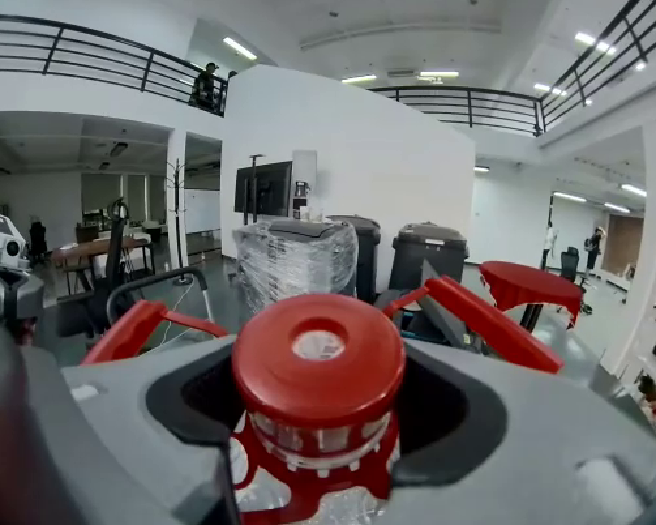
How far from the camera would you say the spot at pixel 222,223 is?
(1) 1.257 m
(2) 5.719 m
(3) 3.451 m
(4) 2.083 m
(3)
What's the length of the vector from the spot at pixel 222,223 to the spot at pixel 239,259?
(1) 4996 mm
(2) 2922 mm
(2)
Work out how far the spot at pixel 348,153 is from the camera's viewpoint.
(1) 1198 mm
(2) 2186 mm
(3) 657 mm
(2)
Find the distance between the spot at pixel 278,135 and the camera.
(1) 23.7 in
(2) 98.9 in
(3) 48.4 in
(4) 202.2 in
(2)
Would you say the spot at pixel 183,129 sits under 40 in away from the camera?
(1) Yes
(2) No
(2)
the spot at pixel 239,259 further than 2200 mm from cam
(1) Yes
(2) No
(2)
